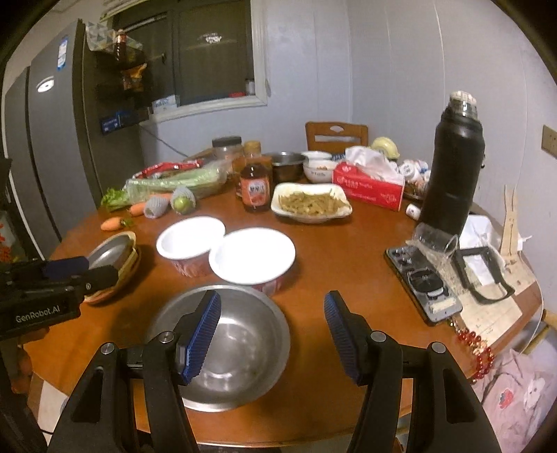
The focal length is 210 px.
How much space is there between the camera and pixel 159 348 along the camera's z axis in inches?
2.61

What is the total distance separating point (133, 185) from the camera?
1.600 feet

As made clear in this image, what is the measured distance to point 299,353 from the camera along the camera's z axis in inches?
8.14

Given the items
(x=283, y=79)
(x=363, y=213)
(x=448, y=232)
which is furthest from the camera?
(x=283, y=79)

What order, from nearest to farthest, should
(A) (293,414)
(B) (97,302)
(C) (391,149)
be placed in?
(A) (293,414)
(B) (97,302)
(C) (391,149)

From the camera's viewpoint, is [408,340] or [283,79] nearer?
[408,340]

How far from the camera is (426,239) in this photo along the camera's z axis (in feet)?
1.028

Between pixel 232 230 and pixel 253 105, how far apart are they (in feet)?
3.949

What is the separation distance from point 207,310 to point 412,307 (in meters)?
0.269

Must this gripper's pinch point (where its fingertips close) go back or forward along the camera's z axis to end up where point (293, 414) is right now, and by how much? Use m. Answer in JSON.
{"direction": "forward", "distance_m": 0.022}

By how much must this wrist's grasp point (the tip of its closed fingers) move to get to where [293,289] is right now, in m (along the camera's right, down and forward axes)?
(0.024, 0.033, 0.156)

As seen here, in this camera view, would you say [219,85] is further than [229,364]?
Yes

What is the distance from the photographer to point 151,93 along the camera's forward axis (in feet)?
3.622

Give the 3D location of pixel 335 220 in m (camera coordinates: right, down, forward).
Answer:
(0.126, -0.038, 0.432)

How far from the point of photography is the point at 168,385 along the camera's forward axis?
51 millimetres

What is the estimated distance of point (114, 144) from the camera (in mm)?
902

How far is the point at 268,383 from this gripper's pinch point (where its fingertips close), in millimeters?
81

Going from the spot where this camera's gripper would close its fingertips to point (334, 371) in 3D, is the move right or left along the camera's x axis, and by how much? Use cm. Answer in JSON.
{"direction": "right", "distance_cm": 6.0}

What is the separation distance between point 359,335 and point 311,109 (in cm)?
154.7

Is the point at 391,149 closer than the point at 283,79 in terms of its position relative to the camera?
Yes

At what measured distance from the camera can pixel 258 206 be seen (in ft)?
1.502

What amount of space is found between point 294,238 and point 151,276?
10.14 inches

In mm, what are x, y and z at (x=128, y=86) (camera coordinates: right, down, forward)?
(-815, -842, 751)

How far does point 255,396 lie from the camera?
0.133 metres

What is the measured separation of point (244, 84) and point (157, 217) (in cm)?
121.6

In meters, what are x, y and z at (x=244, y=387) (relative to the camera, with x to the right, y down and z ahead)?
(-0.029, 0.143, 0.170)

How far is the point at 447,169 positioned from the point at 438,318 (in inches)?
9.24
